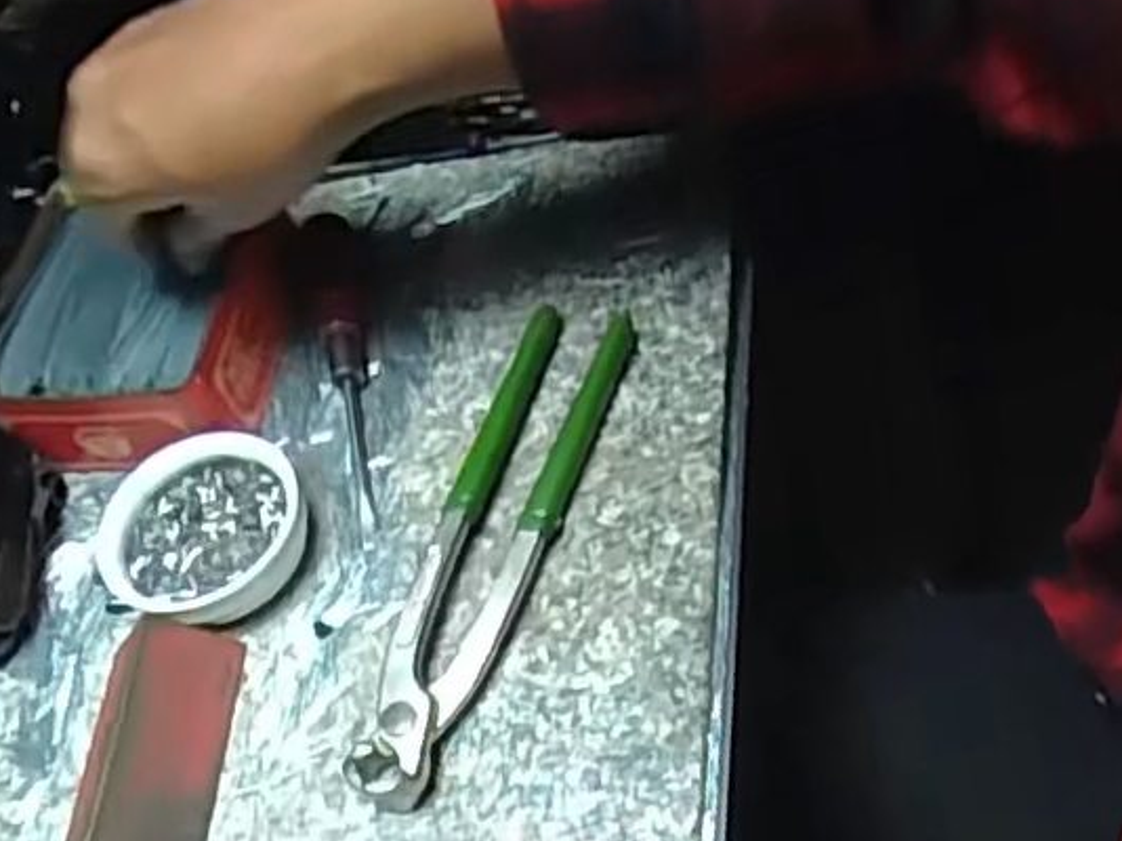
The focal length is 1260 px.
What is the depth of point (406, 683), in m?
0.425
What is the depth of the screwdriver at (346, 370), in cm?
48.6
